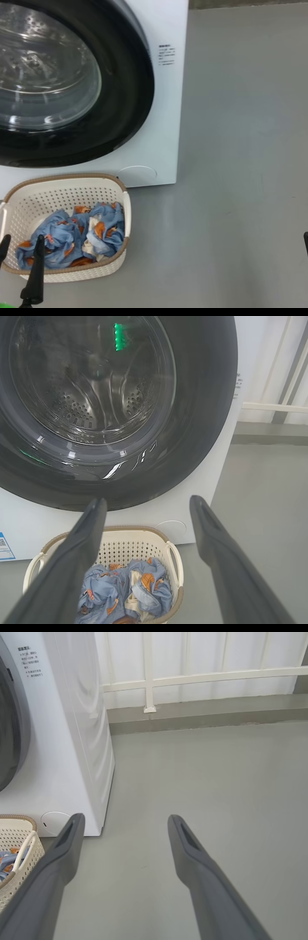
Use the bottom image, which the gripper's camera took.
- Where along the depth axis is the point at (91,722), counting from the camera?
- 557mm
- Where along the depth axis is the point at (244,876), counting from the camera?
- 526mm
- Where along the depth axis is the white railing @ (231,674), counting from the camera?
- 1141mm
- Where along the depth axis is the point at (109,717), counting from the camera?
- 1210mm
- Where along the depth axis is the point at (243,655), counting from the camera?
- 1115mm
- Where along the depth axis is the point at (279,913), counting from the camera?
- 461mm
